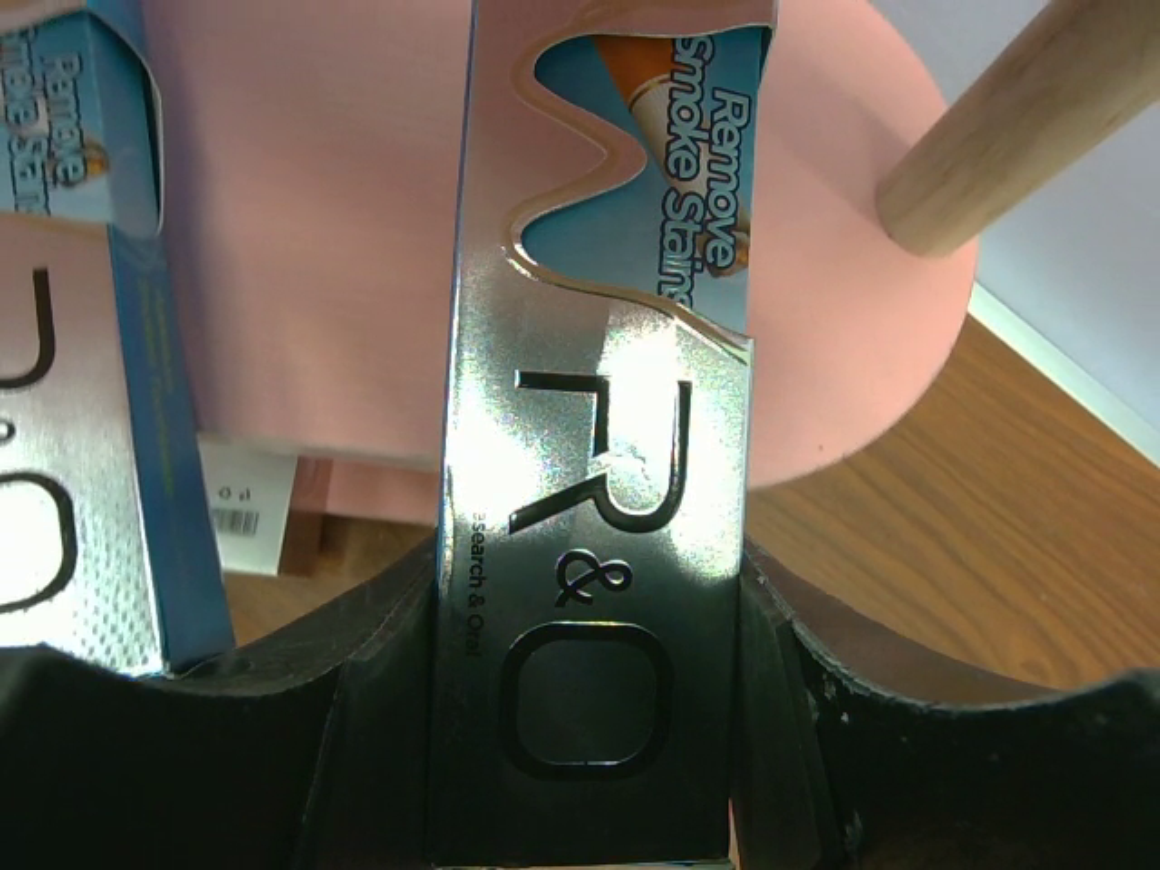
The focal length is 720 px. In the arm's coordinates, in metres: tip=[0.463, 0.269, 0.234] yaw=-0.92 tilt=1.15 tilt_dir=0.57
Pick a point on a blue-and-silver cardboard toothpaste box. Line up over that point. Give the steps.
Blue-and-silver cardboard toothpaste box: at (599, 454)
Going straight down, the gripper lands at: (587, 531)
Offset right in the image: about -0.005 m
Offset up in the image: about 0.005 m
Image right, in the arm's axes = (cos(yaw), sin(yaw)) = (cos(-0.92), sin(-0.92)) = (0.606, -0.796)
Image up, in the arm's axes = (-sin(yaw), cos(yaw)) = (0.796, 0.606)
Move = offset right * image right + offset up * image up = -0.005 * (0.606, -0.796) + 0.005 * (0.796, 0.606) = (0.001, 0.007) m
New position = tip + move = (0.463, 0.269) + (0.001, 0.007) = (0.464, 0.276) m
Distance to move = sqrt(0.001^2 + 0.007^2) = 0.007 m
Lined up before the move (within 0.02 m)? 0.007 < 0.02, so yes
